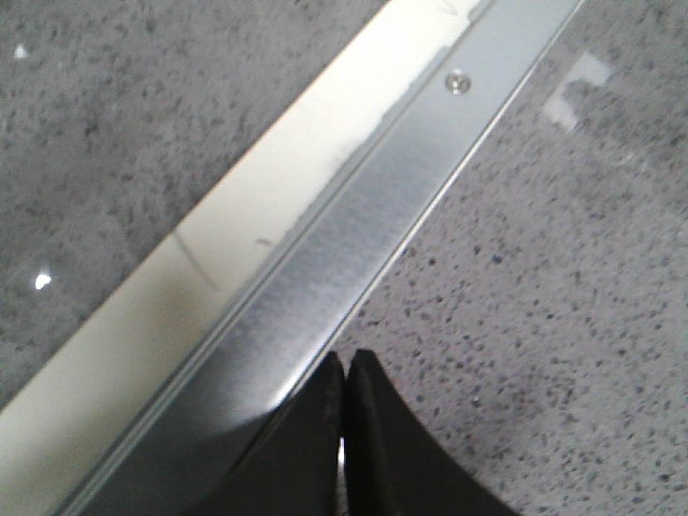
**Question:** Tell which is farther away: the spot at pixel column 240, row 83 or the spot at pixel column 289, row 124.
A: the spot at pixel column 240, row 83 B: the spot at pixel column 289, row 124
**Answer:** A

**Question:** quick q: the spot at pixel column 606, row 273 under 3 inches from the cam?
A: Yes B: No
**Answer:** B

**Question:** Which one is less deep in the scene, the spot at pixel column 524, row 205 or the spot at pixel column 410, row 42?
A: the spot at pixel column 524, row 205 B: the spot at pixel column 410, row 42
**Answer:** B

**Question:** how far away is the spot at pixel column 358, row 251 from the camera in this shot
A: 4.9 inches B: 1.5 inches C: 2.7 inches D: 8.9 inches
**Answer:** A

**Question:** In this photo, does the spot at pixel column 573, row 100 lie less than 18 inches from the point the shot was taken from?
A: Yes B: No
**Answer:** A

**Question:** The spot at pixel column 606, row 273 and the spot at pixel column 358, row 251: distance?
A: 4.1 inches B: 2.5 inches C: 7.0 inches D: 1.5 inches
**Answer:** A

